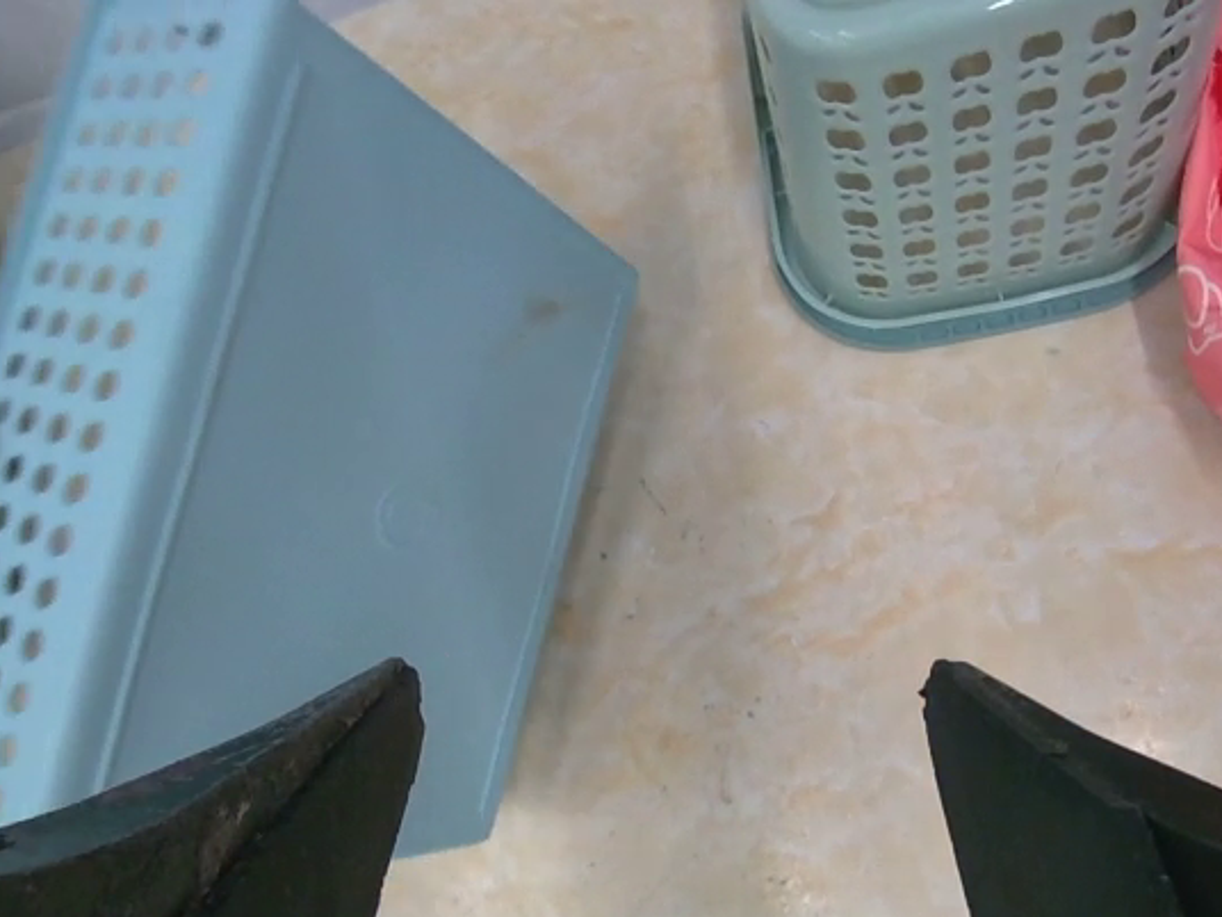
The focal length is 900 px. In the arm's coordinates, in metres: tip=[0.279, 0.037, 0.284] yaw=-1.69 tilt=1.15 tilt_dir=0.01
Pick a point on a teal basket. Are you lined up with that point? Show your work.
Teal basket: pixel (970, 158)
Where the gripper would land, going straight down: (854, 748)
Gap right in the picture ≈ 0.065 m
Gap up in the picture ≈ 0.208 m
Picture right, in the arm's axes = (cos(yaw), sin(yaw)) = (cos(-1.69), sin(-1.69)) = (-0.119, -0.993)
Picture up, in the arm's axes = (-sin(yaw), cos(yaw)) = (0.993, -0.119)
Move = gap right × picture right + gap up × picture up = 0.065 × (-0.119, -0.993) + 0.208 × (0.993, -0.119) = (0.199, -0.089) m
Goal = tip + move = (0.279, 0.037) + (0.199, -0.089) = (0.478, -0.052) m
Distance to move = √(0.199² + (-0.089)²) = 0.218 m
Lined up (within 0.02 m)? 0.218 ≥ 0.02, so no
